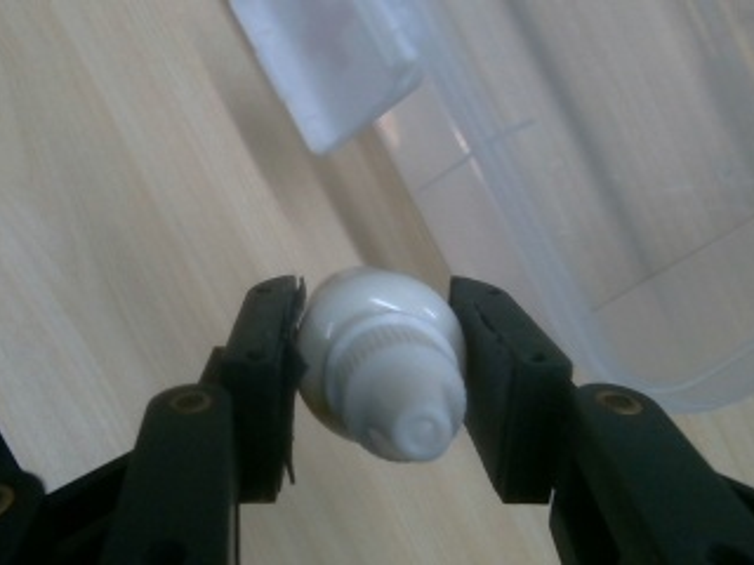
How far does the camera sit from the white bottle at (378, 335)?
8.0 cm
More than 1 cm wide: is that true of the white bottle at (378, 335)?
yes
